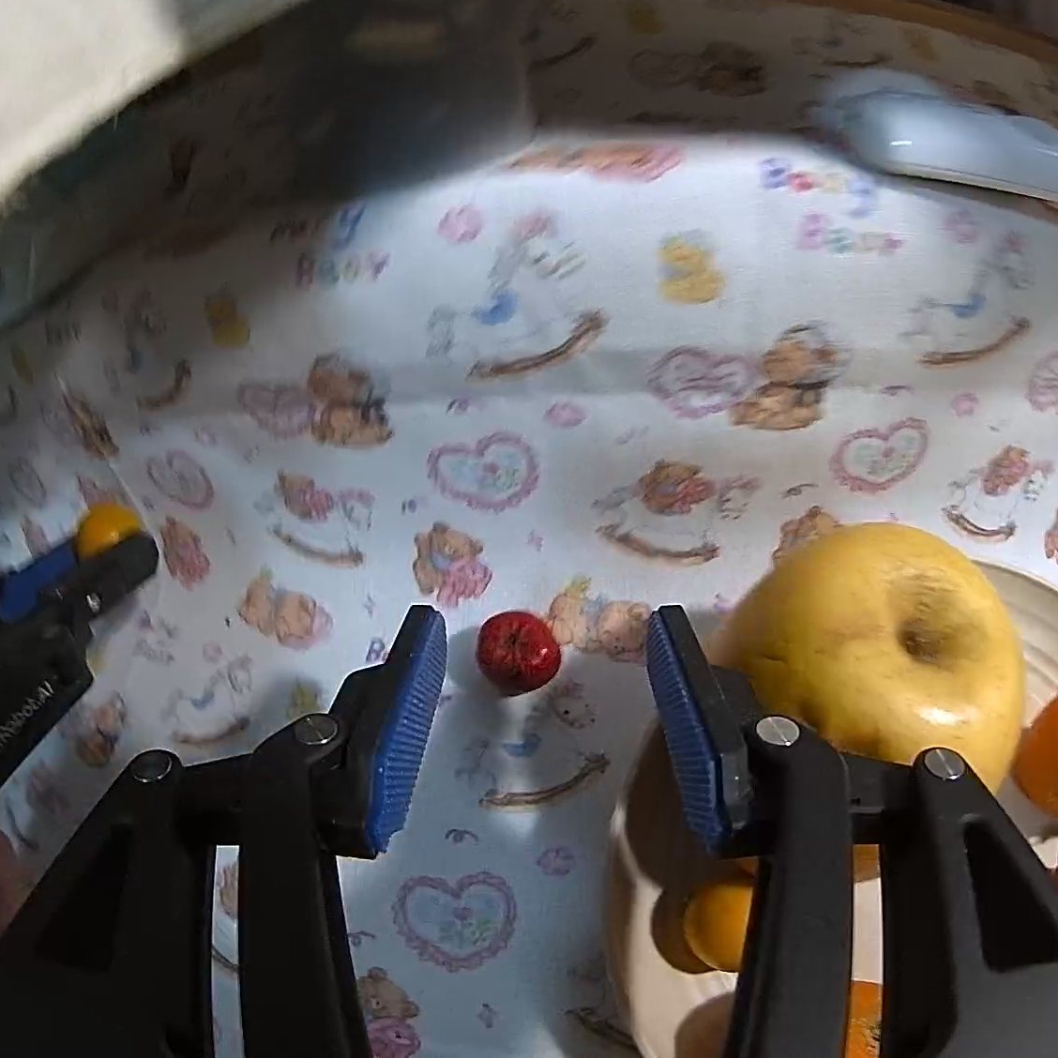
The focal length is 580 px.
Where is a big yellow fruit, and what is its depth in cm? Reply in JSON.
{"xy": [872, 636], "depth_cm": 9.5}
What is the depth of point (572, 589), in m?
0.205
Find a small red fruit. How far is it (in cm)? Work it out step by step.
Pixel: (518, 653)
Opposite edges: (498, 614), (535, 689)
Size in the image = sqrt((535 - 498)**2 + (689 - 614)**2) = 84 px
Actual size ~ 2.7 cm
Depth = focal length * actual size / size in the image = 580 * 2.7 / 84 = 18.6 cm
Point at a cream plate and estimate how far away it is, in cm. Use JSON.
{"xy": [653, 853], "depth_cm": 12.4}
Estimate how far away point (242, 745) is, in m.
0.175
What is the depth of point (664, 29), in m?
0.185
